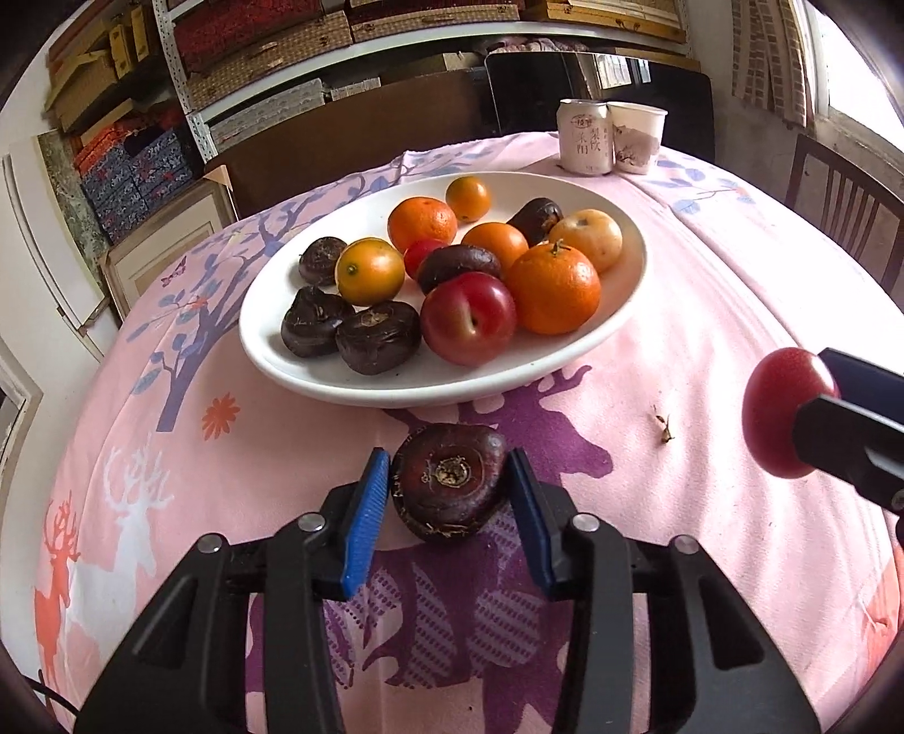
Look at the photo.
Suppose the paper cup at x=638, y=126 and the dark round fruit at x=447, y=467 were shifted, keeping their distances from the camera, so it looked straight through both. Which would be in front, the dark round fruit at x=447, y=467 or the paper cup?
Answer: The dark round fruit
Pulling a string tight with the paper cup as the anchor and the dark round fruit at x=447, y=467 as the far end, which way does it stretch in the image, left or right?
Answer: Left
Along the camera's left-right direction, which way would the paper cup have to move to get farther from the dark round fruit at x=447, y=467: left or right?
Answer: Right
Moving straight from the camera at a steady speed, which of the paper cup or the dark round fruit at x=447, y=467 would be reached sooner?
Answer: The dark round fruit
